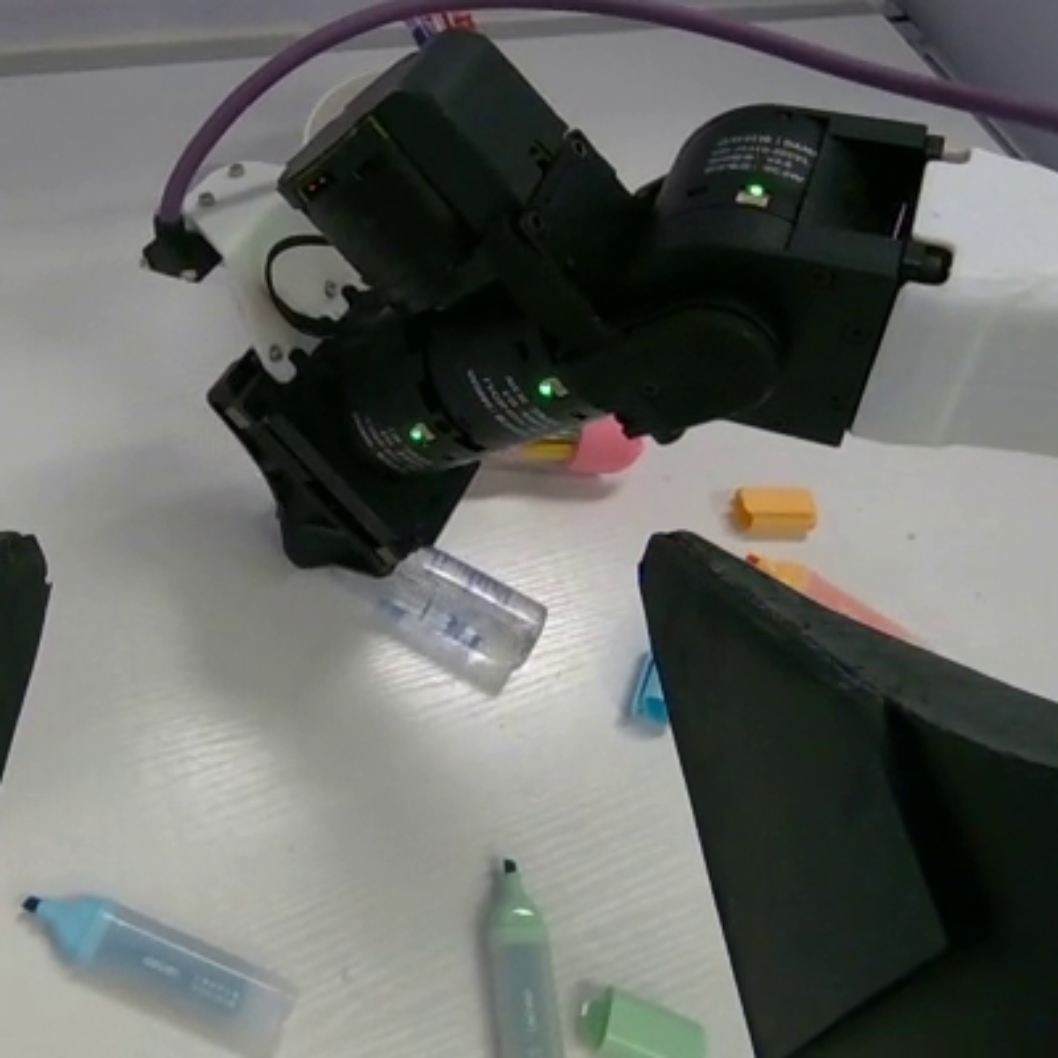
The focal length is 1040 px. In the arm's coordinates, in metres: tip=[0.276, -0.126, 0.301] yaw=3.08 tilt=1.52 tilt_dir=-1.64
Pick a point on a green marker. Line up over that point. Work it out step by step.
Green marker: pixel (517, 937)
Spot straight below the gripper: (207, 932)
Gap right in the picture ~ 0.116 m
Gap up in the picture ~ 0.000 m
Picture right, in the arm's axes = (cos(yaw), sin(yaw)) = (cos(3.08), sin(3.08)) = (-0.998, 0.062)
Picture up, in the arm's axes = (-sin(yaw), cos(yaw)) = (-0.062, -0.998)
Move = gap right * picture right + gap up * picture up = 0.116 * (-0.998, 0.062) + 0.000 * (-0.062, -0.998) = (-0.116, 0.007) m
Target = tip + move = (0.276, -0.126) + (-0.116, 0.007) = (0.160, -0.119) m
Length of the move = sqrt((-0.116)**2 + 0.007**2) = 0.116 m
Lined up already (within 0.02 m)? 0.116 >= 0.02, so no
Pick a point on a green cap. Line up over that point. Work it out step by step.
Green cap: pixel (628, 1019)
Spot straight below the gripper: (207, 932)
Gap right in the picture ~ 0.156 m
Gap up in the picture ~ -0.027 m
Picture right, in the arm's axes = (cos(yaw), sin(yaw)) = (cos(3.08), sin(3.08)) = (-0.998, 0.062)
Picture up, in the arm's axes = (-sin(yaw), cos(yaw)) = (-0.062, -0.998)
Move = gap right * picture right + gap up * picture up = 0.156 * (-0.998, 0.062) + (-0.027) * (-0.062, -0.998) = (-0.154, 0.037) m
Target = tip + move = (0.276, -0.126) + (-0.154, 0.037) = (0.122, -0.089) m
Length of the move = sqrt((-0.154)**2 + 0.037**2) = 0.158 m
Lined up already (within 0.02 m)? 0.158 >= 0.02, so no
